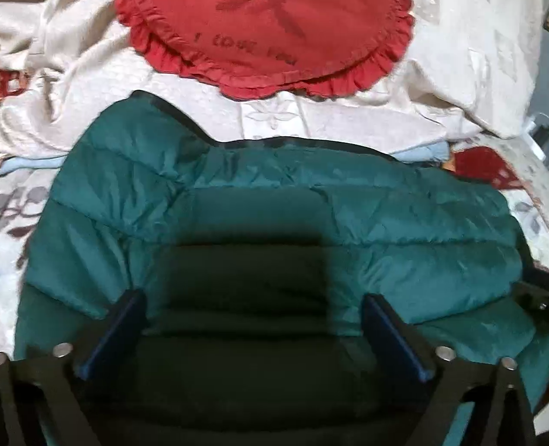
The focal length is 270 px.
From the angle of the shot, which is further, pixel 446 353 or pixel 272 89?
pixel 272 89

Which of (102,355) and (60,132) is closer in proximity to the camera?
(102,355)

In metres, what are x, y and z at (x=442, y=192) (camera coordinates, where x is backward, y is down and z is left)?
(-0.236, -0.032, -0.175)

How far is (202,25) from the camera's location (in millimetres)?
234

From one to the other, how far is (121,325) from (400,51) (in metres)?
0.48

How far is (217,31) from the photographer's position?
24.2 cm

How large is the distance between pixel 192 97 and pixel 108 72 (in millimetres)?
132

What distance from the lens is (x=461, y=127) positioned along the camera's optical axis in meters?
0.36

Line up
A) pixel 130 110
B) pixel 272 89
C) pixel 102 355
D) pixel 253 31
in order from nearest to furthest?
pixel 102 355 → pixel 130 110 → pixel 253 31 → pixel 272 89

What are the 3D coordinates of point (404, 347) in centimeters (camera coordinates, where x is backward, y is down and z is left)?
(-7.3, 4.0, -4.3)

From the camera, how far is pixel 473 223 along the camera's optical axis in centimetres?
21.2

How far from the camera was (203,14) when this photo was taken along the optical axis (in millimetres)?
224

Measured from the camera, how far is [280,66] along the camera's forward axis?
0.978 ft

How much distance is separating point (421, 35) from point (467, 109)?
0.533ft

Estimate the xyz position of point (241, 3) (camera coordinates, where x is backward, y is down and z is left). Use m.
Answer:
(-0.226, -0.252, 0.032)

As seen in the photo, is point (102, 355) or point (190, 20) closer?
point (102, 355)

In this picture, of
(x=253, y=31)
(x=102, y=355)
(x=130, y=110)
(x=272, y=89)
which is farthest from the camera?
(x=272, y=89)

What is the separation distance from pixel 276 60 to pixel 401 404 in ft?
1.14

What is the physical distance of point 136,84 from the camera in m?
0.27

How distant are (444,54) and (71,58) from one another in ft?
2.06

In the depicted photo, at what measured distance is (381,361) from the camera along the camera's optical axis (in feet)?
0.28

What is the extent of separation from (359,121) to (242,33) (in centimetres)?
18.8

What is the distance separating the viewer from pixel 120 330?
7.8 centimetres
